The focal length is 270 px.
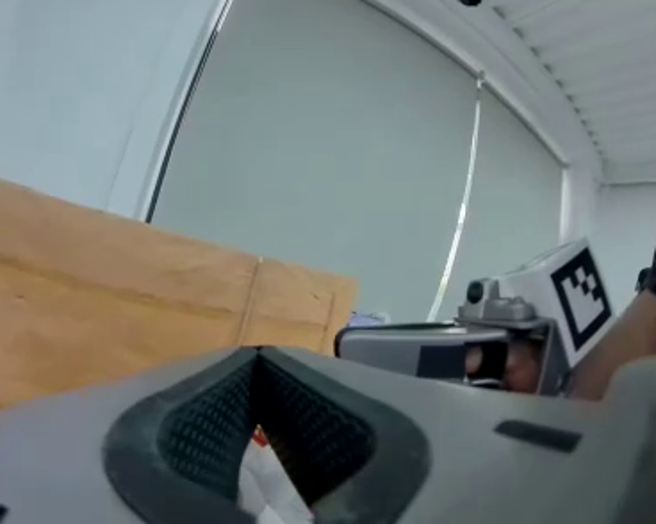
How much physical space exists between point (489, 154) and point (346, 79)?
1236 mm

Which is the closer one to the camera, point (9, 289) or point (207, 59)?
point (9, 289)

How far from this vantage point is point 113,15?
1.673ft

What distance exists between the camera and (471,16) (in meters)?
1.28

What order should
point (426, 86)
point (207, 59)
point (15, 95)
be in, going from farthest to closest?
point (426, 86)
point (207, 59)
point (15, 95)

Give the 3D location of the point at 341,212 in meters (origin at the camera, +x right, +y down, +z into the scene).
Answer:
(0.068, -0.231, 1.295)

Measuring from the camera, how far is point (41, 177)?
527 millimetres

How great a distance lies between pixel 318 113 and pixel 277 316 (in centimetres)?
91.7

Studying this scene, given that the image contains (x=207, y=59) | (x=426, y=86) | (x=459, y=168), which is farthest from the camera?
(x=459, y=168)

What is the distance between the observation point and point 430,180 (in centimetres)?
154.4

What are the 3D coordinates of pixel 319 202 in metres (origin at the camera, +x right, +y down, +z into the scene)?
(-0.031, -0.273, 1.231)

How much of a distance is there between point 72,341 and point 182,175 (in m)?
0.74

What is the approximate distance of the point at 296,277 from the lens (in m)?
0.97

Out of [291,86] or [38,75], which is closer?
[38,75]

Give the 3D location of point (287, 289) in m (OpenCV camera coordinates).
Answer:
(-0.139, 0.100, 0.961)

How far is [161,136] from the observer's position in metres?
0.73

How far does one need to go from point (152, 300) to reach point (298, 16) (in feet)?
4.76

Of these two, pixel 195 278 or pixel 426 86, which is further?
pixel 426 86

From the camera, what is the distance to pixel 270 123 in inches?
41.35

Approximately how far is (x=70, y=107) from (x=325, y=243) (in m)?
1.19

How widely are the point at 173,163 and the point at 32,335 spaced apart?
828 mm

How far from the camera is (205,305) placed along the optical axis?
823mm

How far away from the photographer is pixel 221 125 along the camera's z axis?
956 mm
